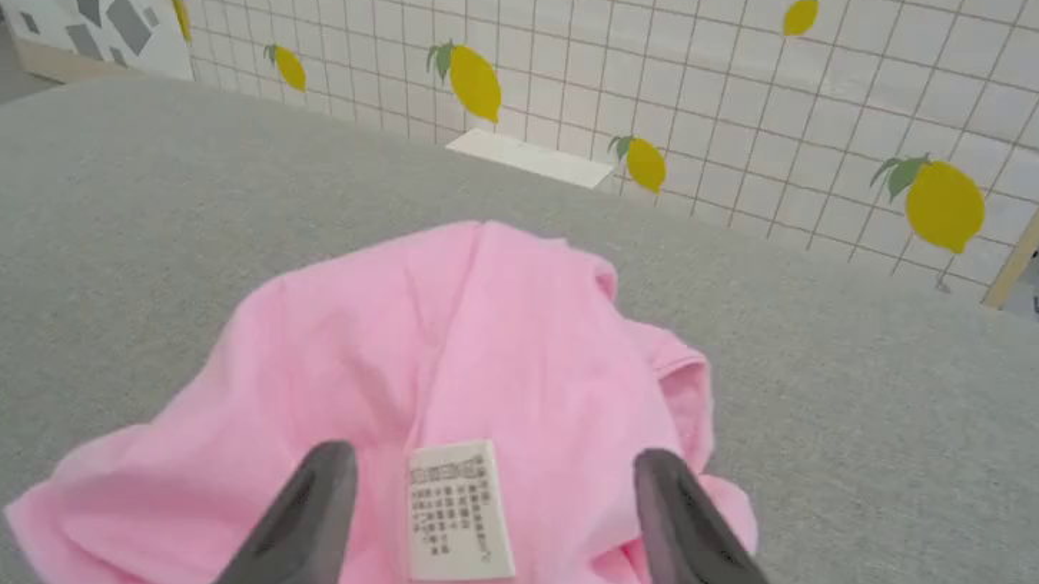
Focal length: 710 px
Width of the label please. Measure in centimetres. Number only.

2.0

Give me the depth of the label. Measure in centimetres. Number only.

14.3

How far is the label away from the garment? Measure in centimetres. Number only.

1.3

